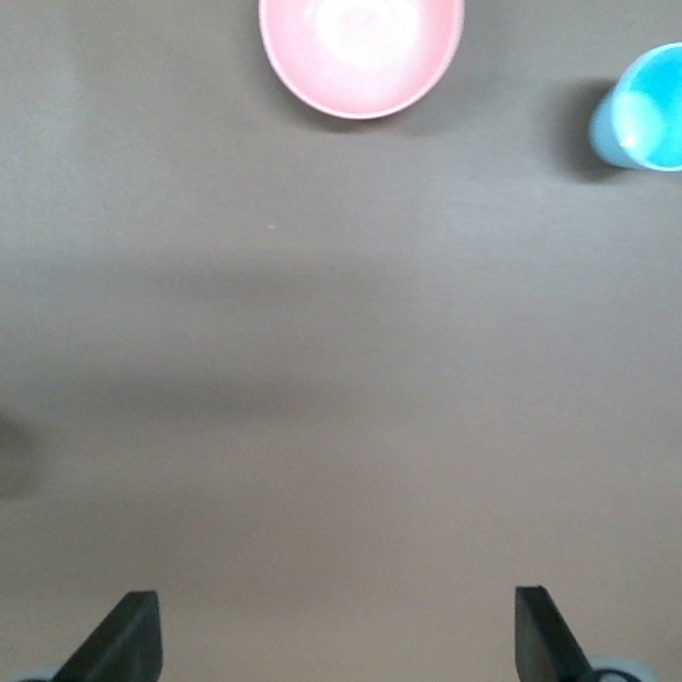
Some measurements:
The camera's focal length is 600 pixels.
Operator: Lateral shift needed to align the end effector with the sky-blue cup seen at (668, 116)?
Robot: 22.8cm right
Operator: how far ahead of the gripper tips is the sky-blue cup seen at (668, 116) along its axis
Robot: Approximately 30.7cm
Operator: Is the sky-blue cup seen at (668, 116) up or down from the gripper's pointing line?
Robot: Up
